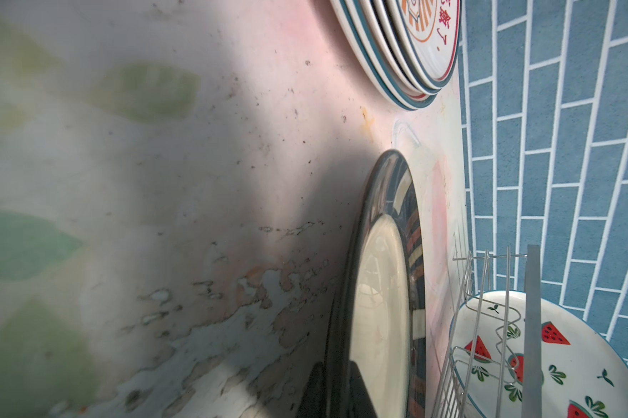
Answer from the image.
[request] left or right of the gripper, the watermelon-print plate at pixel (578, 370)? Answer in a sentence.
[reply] Compared with the jaws, the watermelon-print plate at pixel (578, 370) is off to the right.
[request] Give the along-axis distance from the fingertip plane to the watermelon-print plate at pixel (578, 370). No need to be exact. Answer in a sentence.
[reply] To be level with the watermelon-print plate at pixel (578, 370), the gripper must still advance 5 in.
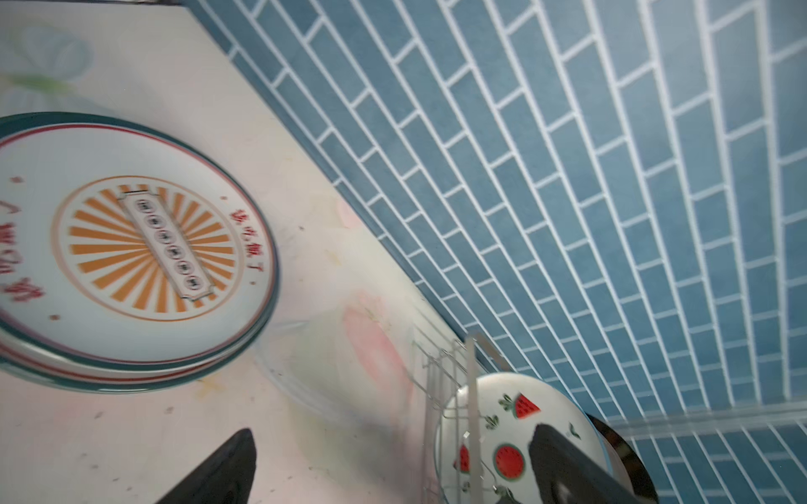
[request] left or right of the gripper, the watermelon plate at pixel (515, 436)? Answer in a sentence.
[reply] Compared with the jaws, the watermelon plate at pixel (515, 436) is off to the right.
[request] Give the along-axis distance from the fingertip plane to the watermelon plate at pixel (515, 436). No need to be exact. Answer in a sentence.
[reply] To be level with the watermelon plate at pixel (515, 436), the gripper must still advance 7 in.
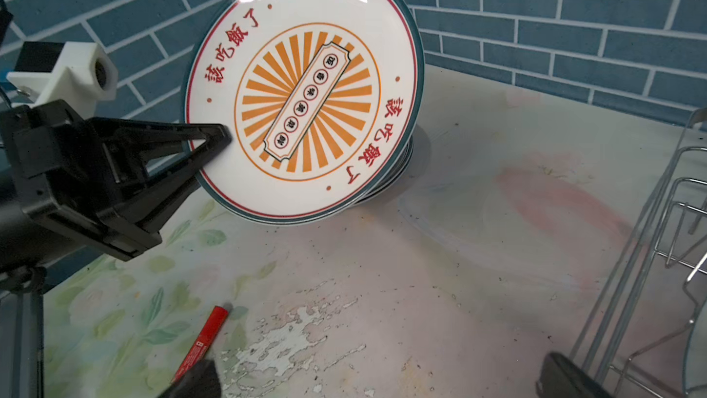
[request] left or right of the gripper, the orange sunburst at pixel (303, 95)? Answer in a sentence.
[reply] Compared with the jaws, the orange sunburst at pixel (303, 95) is off to the left.
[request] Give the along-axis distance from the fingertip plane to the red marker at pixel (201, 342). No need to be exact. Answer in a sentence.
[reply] To be level with the red marker at pixel (201, 342), the gripper must still advance 7 in.
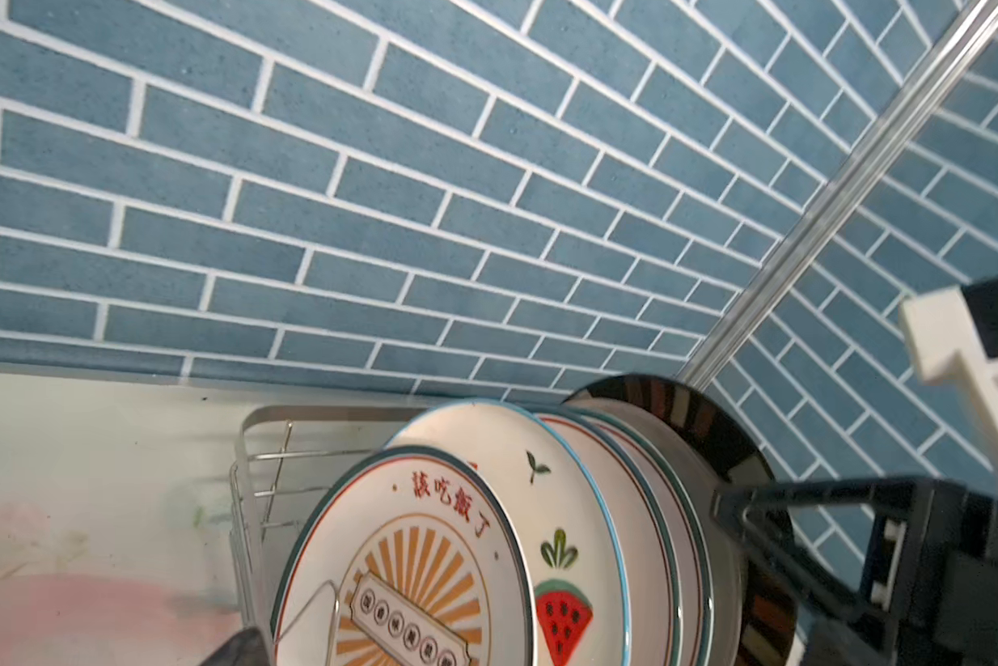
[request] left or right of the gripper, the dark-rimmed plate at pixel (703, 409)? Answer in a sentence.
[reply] Compared with the jaws, the dark-rimmed plate at pixel (703, 409) is off to the right.
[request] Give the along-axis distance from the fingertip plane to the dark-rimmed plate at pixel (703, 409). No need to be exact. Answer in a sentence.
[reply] To be level with the dark-rimmed plate at pixel (703, 409), the gripper must still advance 9 in.
